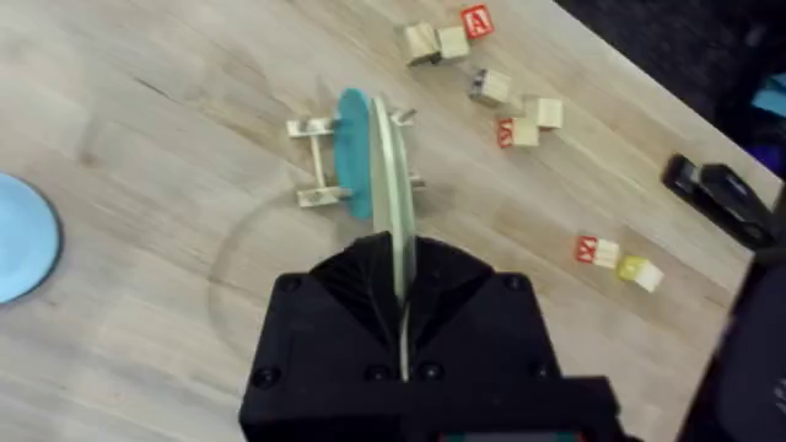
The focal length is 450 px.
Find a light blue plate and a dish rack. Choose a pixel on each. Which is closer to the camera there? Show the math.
Light blue plate: at (19, 240), depth: about 38.1 cm
Dish rack: at (318, 160), depth: about 44.3 cm
Depths: 38.1 < 44.3
Closer to the camera: light blue plate
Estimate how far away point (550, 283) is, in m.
0.53
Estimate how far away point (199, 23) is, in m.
0.42
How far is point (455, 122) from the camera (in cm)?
49.3
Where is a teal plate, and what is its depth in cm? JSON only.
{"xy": [354, 155], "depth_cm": 40.1}
